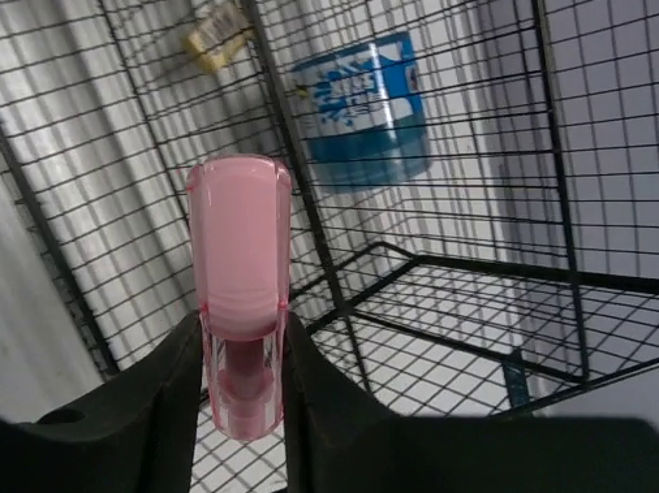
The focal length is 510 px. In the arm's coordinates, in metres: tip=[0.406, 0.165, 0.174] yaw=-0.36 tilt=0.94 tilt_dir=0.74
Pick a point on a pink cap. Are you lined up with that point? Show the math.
Pink cap: pixel (240, 193)
Spot straight below the gripper: (243, 321)
Offset right in the image ≈ -0.007 m
Offset up in the image ≈ 0.037 m
Image right, in the arm's axes = (cos(yaw), sin(yaw)) = (cos(-0.36), sin(-0.36)) = (0.936, -0.352)
Image up, in the arm's axes = (-sin(yaw), cos(yaw)) = (0.352, 0.936)
Move = offset right · image right + offset up · image up = -0.007 · (0.936, -0.352) + 0.037 · (0.352, 0.936) = (0.006, 0.037) m
Target = tip + move = (0.406, 0.165) + (0.006, 0.037) = (0.412, 0.202) m
Length of the move = √(0.006² + 0.037²) = 0.037 m
Lined up (within 0.02 m)? 0.037 ≥ 0.02, so no
